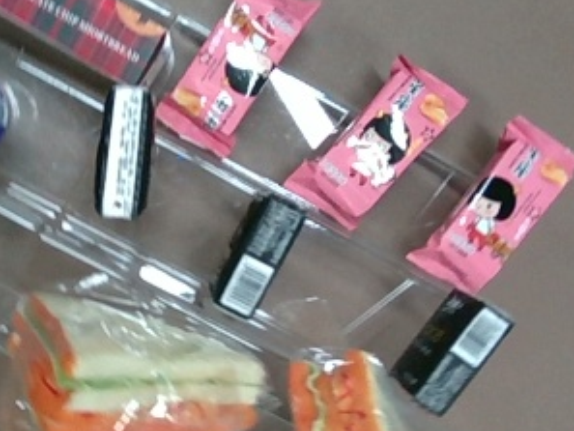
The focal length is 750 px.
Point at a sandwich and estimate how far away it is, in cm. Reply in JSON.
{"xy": [111, 373], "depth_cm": 34.0}
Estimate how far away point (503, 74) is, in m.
0.557
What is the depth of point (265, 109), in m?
0.556
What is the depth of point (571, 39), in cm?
55.3
